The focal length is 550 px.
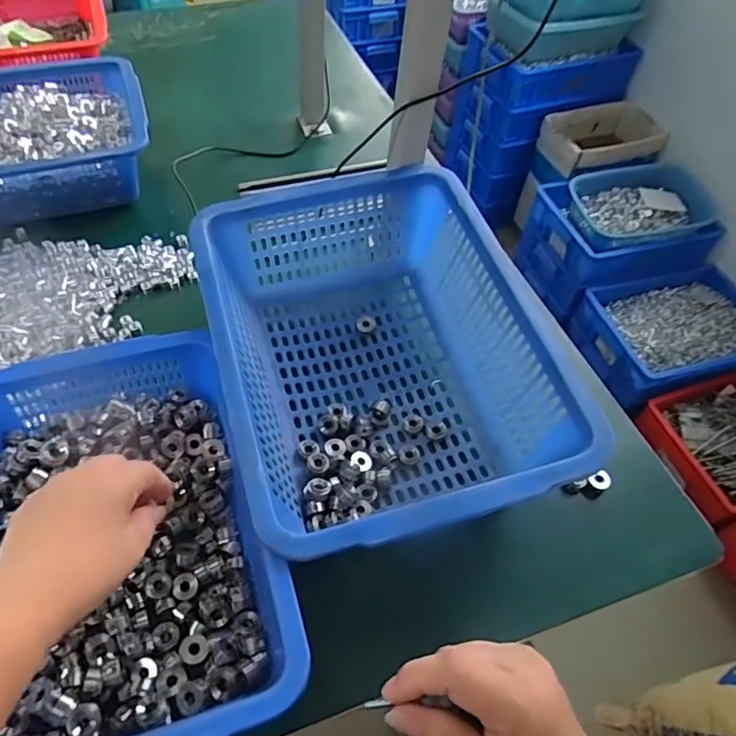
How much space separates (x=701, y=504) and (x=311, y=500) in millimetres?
1127

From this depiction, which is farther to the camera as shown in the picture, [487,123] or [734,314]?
[487,123]

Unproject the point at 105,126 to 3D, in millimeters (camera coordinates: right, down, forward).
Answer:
(-334, -306, 702)

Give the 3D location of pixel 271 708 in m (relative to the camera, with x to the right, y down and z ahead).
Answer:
(-0.057, 0.201, 0.314)

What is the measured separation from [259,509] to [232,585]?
0.085 m

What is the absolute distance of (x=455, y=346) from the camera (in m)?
0.574

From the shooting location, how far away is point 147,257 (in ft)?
2.147

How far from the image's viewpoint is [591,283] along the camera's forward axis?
5.256 ft

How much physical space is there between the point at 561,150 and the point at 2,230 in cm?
158.2

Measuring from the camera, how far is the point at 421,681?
0.922 ft

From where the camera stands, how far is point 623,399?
4.769 ft

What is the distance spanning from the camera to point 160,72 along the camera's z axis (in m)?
1.016

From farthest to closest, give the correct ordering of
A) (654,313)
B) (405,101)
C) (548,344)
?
1. (654,313)
2. (405,101)
3. (548,344)

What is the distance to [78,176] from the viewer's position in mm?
657

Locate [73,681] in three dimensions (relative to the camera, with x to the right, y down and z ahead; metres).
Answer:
(-0.195, 0.208, 0.348)

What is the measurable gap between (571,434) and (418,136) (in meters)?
0.330

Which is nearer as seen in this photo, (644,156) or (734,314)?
(734,314)

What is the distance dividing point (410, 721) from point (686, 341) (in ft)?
4.889

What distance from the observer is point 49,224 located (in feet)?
2.289

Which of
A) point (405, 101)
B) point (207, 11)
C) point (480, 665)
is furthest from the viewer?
point (207, 11)

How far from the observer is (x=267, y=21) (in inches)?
43.11

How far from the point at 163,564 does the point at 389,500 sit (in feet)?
0.647

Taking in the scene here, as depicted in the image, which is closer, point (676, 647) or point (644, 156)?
point (676, 647)
